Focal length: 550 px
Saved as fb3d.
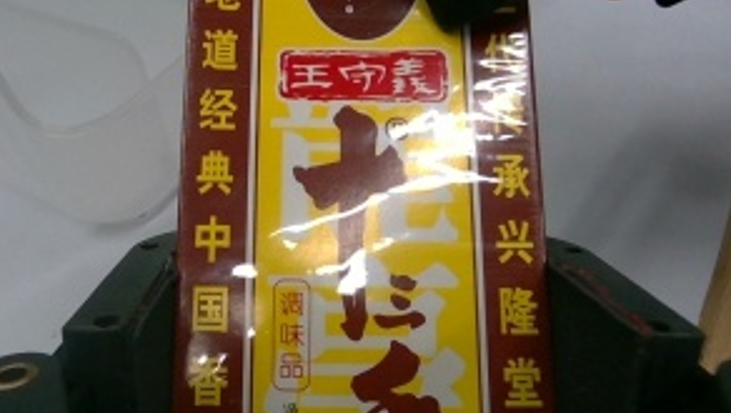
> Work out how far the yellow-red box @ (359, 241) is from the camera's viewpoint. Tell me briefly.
Depth: 83 millimeters.
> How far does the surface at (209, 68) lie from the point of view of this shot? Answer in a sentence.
I'd estimate 89 millimeters.
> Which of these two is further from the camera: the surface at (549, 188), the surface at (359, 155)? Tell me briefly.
the surface at (549, 188)
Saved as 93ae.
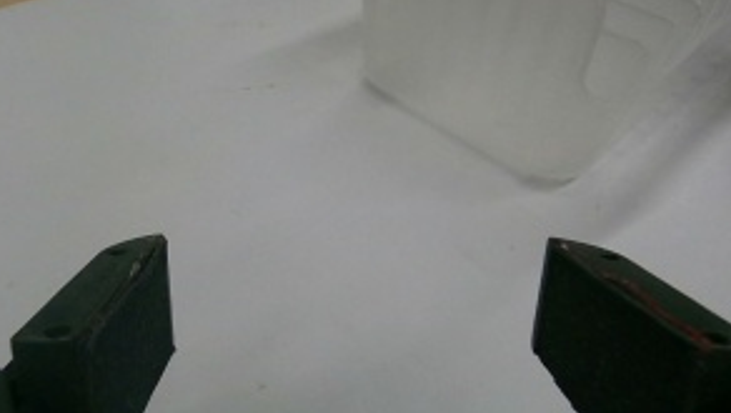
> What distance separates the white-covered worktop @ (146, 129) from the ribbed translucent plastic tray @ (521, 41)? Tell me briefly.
Best guess: 174 millimeters.
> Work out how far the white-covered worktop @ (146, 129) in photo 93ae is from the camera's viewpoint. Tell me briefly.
Somewhere near 262 millimeters.
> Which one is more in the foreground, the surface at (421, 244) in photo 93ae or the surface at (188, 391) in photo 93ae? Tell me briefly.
Closer: the surface at (188, 391) in photo 93ae
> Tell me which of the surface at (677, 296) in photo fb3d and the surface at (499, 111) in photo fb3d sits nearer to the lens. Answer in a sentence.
That would be the surface at (499, 111) in photo fb3d.
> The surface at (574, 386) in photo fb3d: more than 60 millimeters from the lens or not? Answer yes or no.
yes
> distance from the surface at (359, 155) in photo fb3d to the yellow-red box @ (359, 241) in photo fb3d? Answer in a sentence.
I get 14 millimeters.
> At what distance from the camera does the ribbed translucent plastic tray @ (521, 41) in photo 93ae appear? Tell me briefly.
About 221 millimeters from the camera.
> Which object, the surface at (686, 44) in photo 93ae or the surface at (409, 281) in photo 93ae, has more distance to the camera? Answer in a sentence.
The surface at (686, 44) in photo 93ae lies farther out.
